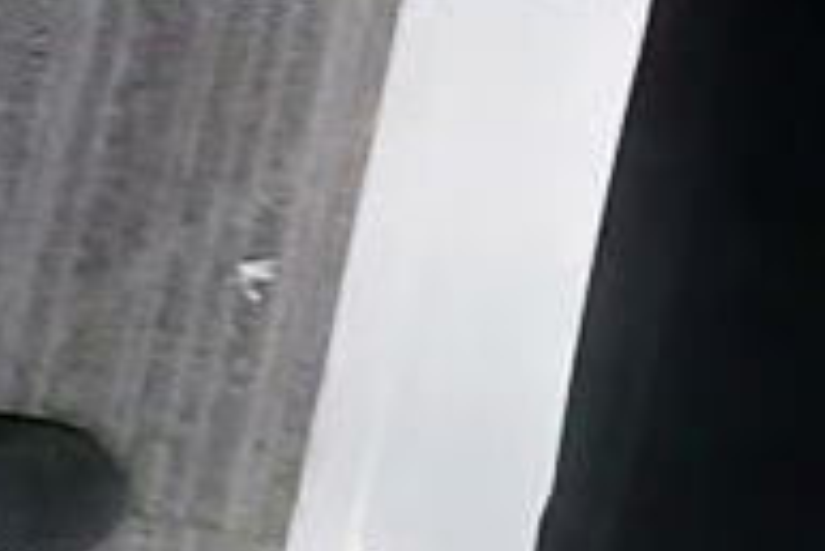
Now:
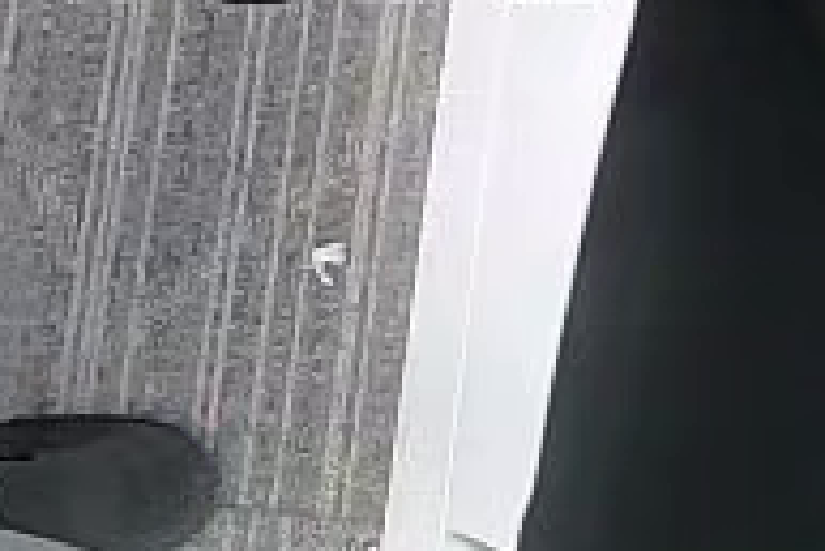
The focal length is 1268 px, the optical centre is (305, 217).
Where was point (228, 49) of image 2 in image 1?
[176, 55]
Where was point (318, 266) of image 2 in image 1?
[246, 281]
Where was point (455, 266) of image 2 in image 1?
[384, 293]
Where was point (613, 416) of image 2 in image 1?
on the gripper
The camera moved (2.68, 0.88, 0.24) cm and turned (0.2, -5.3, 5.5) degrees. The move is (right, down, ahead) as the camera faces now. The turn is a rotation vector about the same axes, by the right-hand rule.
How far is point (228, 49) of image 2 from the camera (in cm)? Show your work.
Match in image 1: (176, 55)
Lens distortion: small
With the camera's turn undone = (176, 55) rotated by (-0.2, 5.3, -5.5) degrees = (279, 68)
Parallax in x = 279 - 228 = 51 px
Pixels from centre = 279 - 305 = -26 px
Depth = (focal length * move right - pixels from centre * move ahead) / parallax = (1268 * 2.68 - (-26) * 0.24) / 51 = (3398.24 - (-6.24)) / 51 = 3404.48 / 51 = 66.8 cm
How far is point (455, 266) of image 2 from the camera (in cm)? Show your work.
Match in image 1: (384, 293)
Lens distortion: small
With the camera's turn undone = (384, 293) rotated by (-0.2, 5.3, -5.5) degrees = (510, 285)
Parallax in x = 510 - 455 = 55 px
Pixels from centre = 510 - 305 = 205 px
Depth = (focal length * move right - pixels from centre * move ahead) / parallax = (1268 * 2.68 - 205 * 0.24) / 55 = (3398.24 - 49.2) / 55 = 3349.04 / 55 = 60.9 cm
